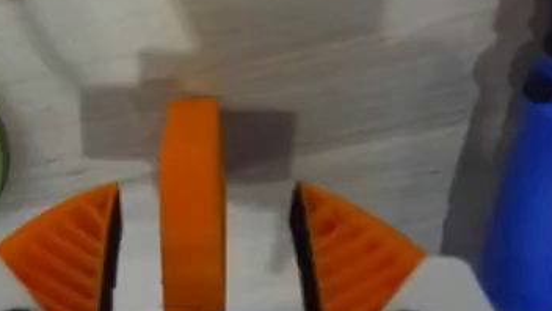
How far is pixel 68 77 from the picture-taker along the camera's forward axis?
227mm

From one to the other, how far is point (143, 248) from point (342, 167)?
101 millimetres

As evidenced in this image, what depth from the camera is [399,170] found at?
260 mm

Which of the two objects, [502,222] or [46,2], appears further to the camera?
[502,222]

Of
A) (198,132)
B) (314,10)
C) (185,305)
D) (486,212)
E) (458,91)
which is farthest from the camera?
(486,212)

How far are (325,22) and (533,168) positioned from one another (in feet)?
0.307

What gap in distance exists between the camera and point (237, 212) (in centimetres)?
26.3

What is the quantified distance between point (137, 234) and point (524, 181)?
16.4 centimetres

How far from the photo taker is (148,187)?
0.831 feet

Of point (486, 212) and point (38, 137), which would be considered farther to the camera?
point (486, 212)

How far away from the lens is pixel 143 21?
0.722 ft

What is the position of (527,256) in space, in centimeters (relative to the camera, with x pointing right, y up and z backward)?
(9.6, -3.9, -23.5)

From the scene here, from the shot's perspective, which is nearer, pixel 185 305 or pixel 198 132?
pixel 185 305

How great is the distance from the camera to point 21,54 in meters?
0.221

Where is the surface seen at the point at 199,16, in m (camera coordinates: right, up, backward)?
(-0.030, 0.054, -0.221)

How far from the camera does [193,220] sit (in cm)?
18.2

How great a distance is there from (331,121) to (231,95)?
4.4 cm

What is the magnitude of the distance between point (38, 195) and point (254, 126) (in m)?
0.104

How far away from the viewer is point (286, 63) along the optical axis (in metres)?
0.233

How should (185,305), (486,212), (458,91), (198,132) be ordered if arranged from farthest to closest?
(486,212), (458,91), (198,132), (185,305)

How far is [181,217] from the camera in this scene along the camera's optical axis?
0.599 feet

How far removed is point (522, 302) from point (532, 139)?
69 mm

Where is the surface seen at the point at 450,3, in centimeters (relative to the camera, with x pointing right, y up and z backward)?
(6.4, 5.7, -22.8)
